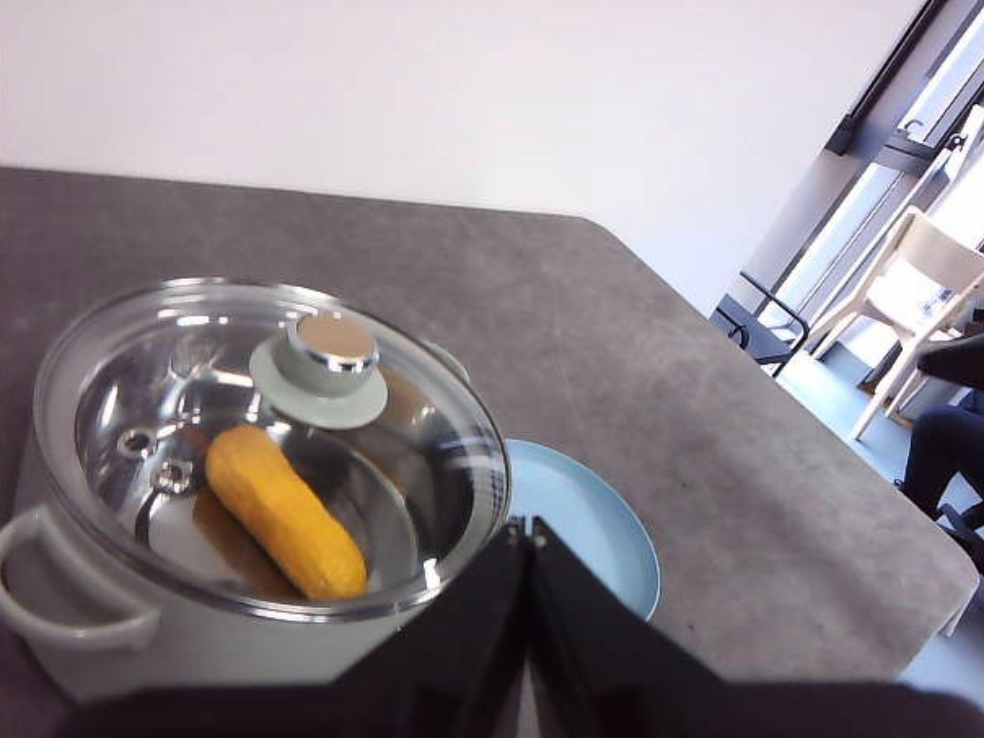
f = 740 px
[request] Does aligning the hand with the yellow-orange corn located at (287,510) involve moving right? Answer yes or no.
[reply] no
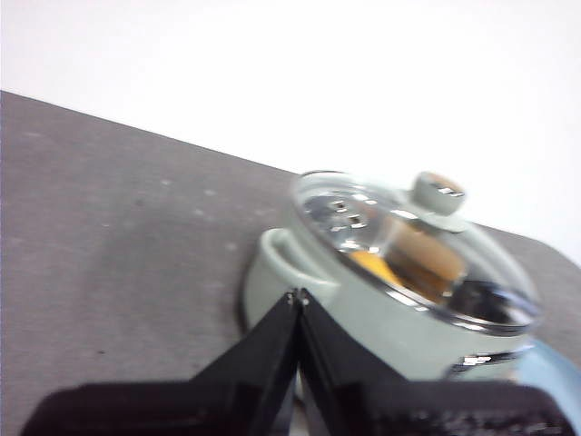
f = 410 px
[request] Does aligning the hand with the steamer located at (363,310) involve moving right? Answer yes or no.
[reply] yes
